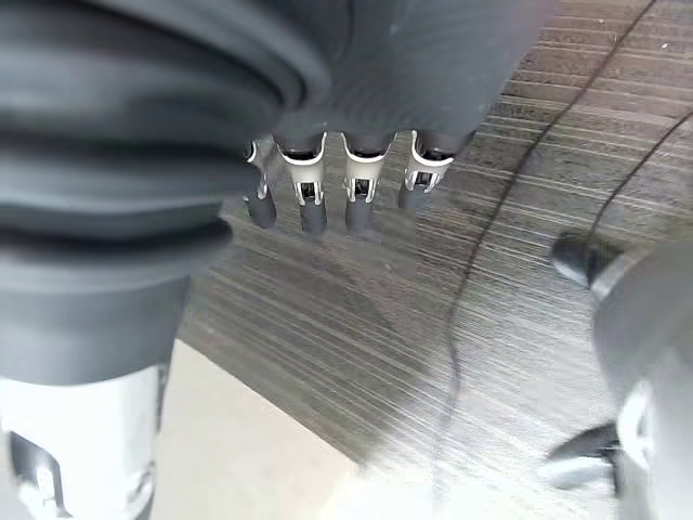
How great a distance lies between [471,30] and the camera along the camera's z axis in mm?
65

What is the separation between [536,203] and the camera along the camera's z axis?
20.45 inches

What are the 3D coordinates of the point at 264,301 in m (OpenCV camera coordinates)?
(-0.154, 0.056, 0.793)

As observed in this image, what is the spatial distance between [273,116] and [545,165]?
0.569 meters

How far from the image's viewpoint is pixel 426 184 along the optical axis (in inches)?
6.71

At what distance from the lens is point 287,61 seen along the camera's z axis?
5.3cm

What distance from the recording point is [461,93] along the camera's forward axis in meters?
0.087

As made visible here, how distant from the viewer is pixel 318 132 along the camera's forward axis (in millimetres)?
110

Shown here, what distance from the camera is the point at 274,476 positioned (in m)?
0.636

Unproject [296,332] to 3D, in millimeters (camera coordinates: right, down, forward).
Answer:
(-78, 121, 761)

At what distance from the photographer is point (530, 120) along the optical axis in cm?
50.9

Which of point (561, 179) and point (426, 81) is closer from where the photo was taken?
point (426, 81)

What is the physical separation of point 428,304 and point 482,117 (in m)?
0.527

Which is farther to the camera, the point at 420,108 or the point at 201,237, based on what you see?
the point at 420,108

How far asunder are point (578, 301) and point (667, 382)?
0.459m

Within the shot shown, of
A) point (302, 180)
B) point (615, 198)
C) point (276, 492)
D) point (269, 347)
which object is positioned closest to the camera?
point (302, 180)

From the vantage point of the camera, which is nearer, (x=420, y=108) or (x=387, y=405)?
(x=420, y=108)

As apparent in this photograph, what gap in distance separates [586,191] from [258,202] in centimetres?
52.4

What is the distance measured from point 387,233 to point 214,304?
0.489 metres

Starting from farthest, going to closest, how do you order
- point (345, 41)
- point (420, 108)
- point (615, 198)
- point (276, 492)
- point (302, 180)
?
point (276, 492) → point (615, 198) → point (302, 180) → point (420, 108) → point (345, 41)

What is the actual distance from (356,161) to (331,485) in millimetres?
674

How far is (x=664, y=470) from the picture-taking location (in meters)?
0.102

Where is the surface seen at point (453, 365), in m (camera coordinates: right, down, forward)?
(0.217, 0.156, 0.608)
